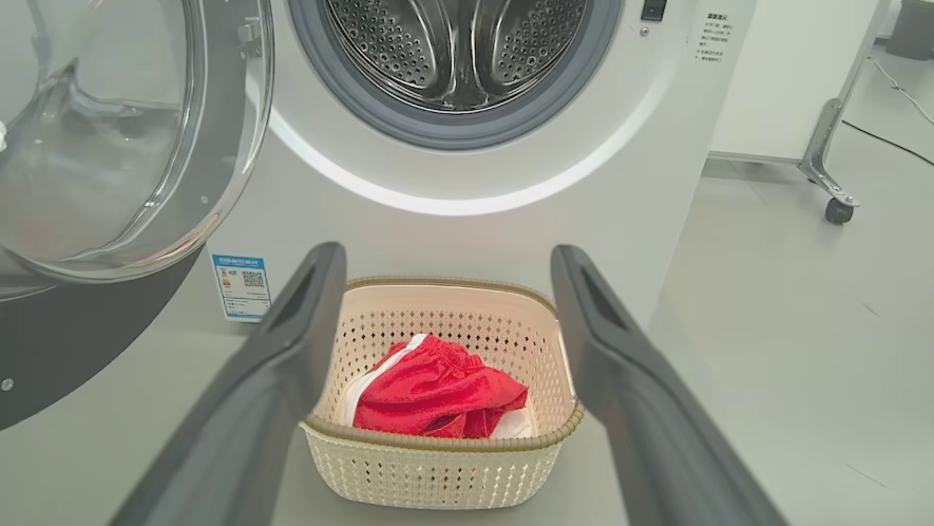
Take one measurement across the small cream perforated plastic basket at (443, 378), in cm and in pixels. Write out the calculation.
Physical span ~ 23.8 cm
Edges: (440, 509), (447, 280)
Span in the image = sqrt((447 - 440)**2 + (509 - 280)**2) = 229 px
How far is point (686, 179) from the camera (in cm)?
55.7
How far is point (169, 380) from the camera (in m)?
0.563
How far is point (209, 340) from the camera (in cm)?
62.0
